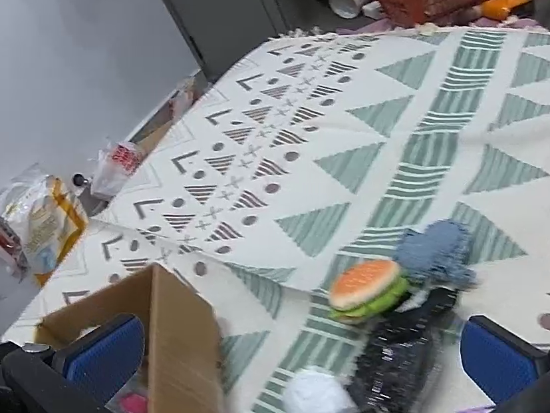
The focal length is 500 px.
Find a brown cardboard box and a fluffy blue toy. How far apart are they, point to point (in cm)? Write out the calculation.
Brown cardboard box: at (180, 325), depth ≈ 36.1 cm
Fluffy blue toy: at (431, 256), depth ≈ 35.7 cm
Gap in the image plane ≈ 19.5 cm
Depth gap = 36.1 - 35.7 = 0.4 cm
Total distance = √(gap in the image plane² + depth gap²) = √(19.5² + 0.4²) = 19.5 cm
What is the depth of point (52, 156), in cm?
141.8
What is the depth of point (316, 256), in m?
0.444
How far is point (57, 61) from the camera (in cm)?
137.8
